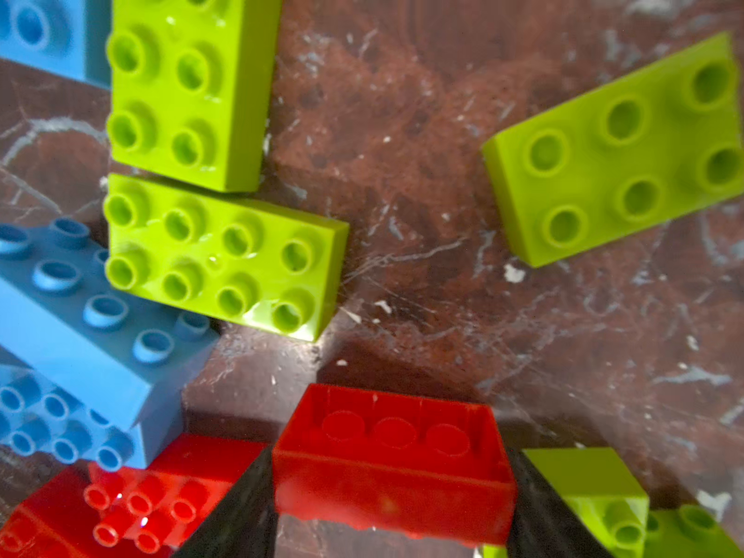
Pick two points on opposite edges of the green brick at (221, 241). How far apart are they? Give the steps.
Real span ≈ 3.2 cm
Opposite edges: (204, 313), (233, 197)
Span in the image = √((233 - 204)² + (313 - 197)²) = 120 px
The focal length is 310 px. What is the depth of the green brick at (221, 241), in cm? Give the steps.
Distance from the camera = focal length · real span / span in the image = 310 · 3.2 / 120 = 8.3 cm
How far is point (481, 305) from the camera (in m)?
0.102
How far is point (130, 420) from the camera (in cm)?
8.9
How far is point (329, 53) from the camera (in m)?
0.089
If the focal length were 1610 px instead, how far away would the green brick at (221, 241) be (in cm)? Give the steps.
Distance from the camera = focal length · real span / span in the image = 1610 · 3.2 / 120 = 42.9 cm
